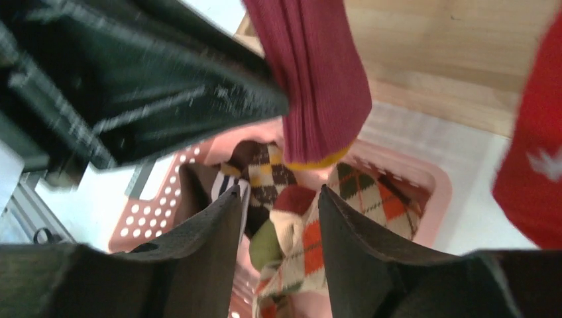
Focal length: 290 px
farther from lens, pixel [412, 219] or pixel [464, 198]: pixel [464, 198]
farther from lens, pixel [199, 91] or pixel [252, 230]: pixel [252, 230]
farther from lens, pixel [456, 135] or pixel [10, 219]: pixel [10, 219]
